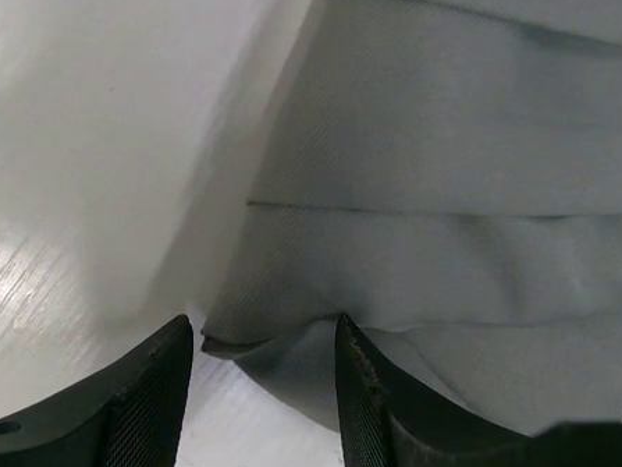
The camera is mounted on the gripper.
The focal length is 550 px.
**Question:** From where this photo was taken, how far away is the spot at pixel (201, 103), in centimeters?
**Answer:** 13.4

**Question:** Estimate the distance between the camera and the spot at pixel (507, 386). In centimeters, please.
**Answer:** 18.0

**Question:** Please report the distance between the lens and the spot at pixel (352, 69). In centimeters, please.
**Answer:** 13.7

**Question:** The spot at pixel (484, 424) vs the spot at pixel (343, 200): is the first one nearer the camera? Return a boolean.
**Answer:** true

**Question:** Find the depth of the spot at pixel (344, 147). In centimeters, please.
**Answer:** 14.0

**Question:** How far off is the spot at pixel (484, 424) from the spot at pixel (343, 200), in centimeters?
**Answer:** 7.6

